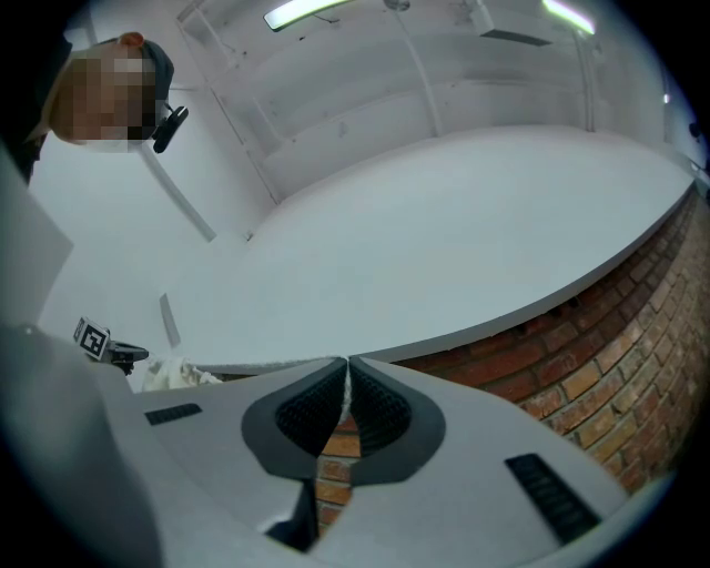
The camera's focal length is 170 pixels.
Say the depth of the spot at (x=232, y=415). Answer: 4 cm
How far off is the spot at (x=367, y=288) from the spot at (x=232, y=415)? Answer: 33 cm
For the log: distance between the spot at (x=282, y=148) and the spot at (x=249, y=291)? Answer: 157 cm
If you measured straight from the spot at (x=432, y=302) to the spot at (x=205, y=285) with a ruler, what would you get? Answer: 102 cm
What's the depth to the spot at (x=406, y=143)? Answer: 132 cm
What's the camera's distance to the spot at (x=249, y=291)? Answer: 59 cm
